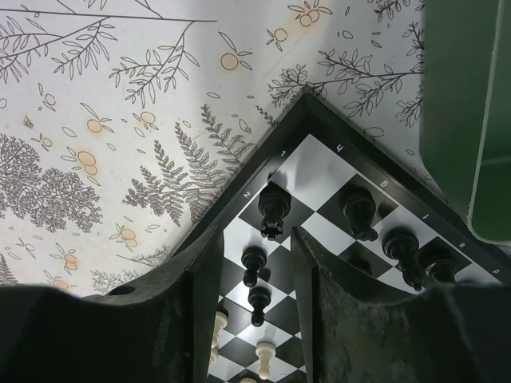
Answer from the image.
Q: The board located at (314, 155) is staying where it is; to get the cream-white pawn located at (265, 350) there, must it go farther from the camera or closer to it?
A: Closer.
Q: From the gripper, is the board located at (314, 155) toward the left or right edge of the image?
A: Right.
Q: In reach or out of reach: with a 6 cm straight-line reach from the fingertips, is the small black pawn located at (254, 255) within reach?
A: Yes.
